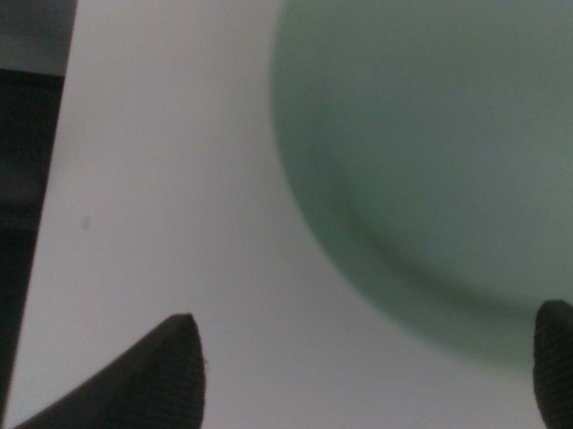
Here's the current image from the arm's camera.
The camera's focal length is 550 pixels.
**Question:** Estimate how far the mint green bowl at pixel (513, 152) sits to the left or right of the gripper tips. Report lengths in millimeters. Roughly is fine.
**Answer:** right 58

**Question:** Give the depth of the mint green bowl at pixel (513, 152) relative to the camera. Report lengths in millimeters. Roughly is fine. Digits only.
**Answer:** 212

